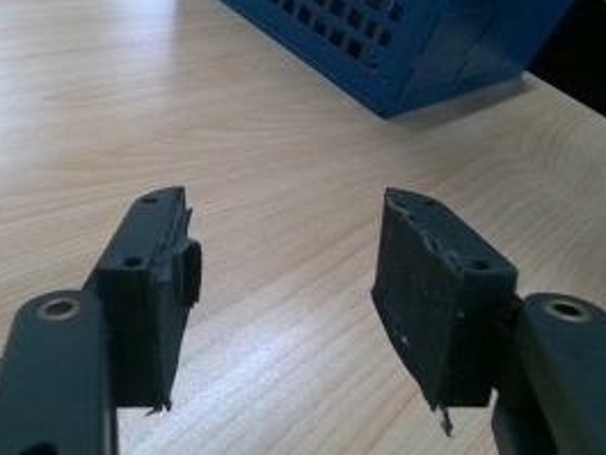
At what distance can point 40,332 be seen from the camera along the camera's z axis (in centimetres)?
6.6

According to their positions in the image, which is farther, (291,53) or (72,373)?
(291,53)

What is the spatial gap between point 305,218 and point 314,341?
0.245 feet

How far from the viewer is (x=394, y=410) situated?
0.192m

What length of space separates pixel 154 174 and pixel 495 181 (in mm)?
231

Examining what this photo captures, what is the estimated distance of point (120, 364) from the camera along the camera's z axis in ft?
0.259

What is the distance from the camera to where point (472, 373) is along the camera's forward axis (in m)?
0.084

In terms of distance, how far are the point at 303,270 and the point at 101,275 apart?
0.517 ft

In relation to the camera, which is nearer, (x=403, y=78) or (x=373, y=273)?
(x=373, y=273)

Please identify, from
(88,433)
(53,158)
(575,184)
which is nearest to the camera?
(88,433)

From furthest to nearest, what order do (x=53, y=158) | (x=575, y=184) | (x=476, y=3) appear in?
(x=575, y=184), (x=476, y=3), (x=53, y=158)

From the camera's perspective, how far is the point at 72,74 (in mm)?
281

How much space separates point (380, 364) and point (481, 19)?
0.911ft

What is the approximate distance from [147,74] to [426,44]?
7.12 inches

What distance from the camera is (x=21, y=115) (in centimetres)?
24.0

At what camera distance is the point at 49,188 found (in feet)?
0.697

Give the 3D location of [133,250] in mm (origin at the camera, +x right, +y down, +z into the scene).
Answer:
(-28, 4, 80)

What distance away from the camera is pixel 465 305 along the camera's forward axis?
80 millimetres

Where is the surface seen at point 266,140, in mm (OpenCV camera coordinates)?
(-23, -52, 296)

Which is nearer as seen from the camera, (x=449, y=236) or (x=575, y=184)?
(x=449, y=236)

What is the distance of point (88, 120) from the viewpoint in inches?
10.03

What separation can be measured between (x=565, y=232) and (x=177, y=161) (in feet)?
0.813

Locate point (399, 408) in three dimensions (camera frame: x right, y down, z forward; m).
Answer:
(0.036, 0.069, 0.193)
